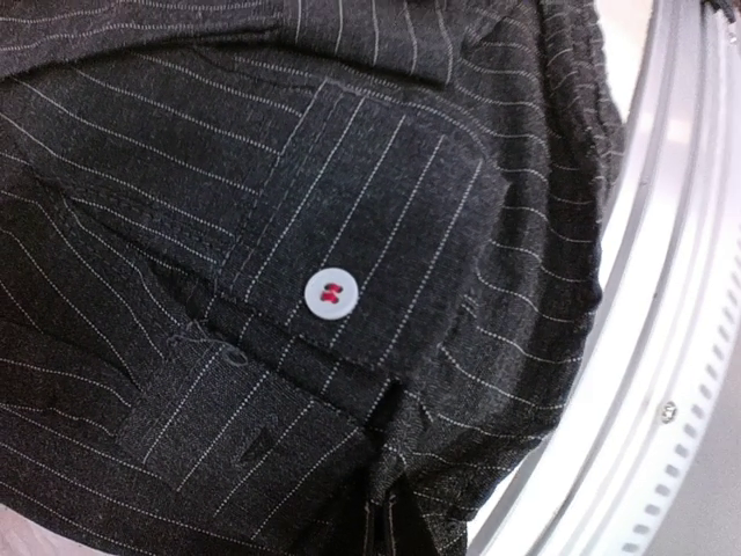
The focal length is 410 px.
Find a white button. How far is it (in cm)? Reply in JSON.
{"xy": [330, 294], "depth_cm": 10.4}
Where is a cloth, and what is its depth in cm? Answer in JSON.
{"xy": [204, 153], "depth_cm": 9.9}
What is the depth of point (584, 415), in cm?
13.2
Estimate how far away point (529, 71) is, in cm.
12.2
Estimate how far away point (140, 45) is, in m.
0.094
